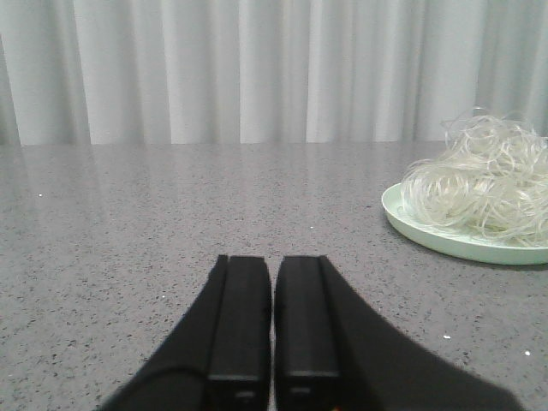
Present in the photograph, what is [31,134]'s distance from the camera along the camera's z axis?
2.645 feet

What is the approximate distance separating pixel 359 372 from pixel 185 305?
24.8 centimetres

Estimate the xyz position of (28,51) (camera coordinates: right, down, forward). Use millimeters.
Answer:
(-444, -243, 764)

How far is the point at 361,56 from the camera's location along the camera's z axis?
76.9 centimetres

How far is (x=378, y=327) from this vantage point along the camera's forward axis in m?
0.078

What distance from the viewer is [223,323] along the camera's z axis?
0.084m

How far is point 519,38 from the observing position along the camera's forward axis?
75.3cm

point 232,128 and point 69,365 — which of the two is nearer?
point 69,365

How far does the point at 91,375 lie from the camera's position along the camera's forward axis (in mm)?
234

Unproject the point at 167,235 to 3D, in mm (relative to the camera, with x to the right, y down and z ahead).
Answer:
(-104, 47, 409)

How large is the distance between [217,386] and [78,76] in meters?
0.844

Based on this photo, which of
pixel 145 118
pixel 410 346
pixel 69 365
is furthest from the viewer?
pixel 145 118

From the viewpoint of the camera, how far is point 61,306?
0.298 meters

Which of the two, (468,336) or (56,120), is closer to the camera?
(468,336)

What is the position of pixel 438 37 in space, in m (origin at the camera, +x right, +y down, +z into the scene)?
(0.294, -0.267, 0.757)

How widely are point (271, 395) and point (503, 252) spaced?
0.231m

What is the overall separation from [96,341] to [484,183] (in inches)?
13.00

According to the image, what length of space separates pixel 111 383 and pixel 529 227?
323 mm

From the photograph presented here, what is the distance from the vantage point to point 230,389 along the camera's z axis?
7.1 centimetres

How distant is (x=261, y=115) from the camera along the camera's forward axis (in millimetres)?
796

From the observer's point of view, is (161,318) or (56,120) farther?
(56,120)

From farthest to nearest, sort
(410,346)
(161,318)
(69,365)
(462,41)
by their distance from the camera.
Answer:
(462,41), (161,318), (69,365), (410,346)

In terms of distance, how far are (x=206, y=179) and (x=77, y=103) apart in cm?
39.8
